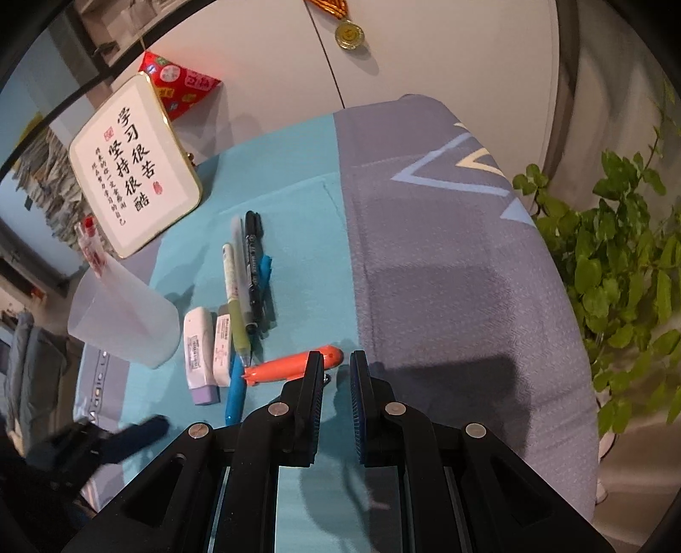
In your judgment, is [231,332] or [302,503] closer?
[302,503]

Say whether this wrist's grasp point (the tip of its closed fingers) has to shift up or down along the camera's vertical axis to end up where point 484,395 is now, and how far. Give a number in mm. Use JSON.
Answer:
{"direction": "down", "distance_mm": 23}

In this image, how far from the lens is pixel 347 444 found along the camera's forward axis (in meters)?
0.133

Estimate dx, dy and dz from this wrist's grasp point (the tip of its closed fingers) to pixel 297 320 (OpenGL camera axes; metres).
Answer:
(-0.030, 0.015, -0.054)

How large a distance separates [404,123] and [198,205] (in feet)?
0.966

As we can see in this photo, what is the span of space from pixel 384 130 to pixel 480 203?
0.544 feet

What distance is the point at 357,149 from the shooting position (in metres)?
0.268

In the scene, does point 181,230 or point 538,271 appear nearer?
point 538,271

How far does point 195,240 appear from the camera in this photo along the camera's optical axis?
0.892 feet

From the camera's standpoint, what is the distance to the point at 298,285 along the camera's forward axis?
0.198 m

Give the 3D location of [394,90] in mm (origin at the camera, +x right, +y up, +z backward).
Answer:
(120, 428, -431)

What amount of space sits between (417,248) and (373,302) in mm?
53

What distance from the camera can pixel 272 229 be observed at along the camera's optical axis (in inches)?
9.37

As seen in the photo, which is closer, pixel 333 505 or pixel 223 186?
pixel 333 505

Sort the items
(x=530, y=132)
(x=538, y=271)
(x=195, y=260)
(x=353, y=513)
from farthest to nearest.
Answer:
1. (x=530, y=132)
2. (x=195, y=260)
3. (x=538, y=271)
4. (x=353, y=513)

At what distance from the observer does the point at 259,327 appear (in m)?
0.189

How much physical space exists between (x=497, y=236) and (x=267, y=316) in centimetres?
18.6

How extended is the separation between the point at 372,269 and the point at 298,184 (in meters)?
0.140

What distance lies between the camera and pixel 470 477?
0.050 meters

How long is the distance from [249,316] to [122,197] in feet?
1.031

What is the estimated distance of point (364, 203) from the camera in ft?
0.721

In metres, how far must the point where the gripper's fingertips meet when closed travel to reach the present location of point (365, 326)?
0.043

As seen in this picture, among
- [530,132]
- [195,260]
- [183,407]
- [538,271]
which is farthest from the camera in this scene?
[530,132]

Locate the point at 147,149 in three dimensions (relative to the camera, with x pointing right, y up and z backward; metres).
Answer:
(-0.259, 0.192, -0.247)

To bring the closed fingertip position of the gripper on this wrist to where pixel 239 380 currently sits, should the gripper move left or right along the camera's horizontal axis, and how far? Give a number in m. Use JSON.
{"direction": "left", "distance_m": 0.069}

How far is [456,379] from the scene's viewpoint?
134mm

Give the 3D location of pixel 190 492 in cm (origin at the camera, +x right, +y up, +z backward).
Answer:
(-3.5, -4.8, -4.1)
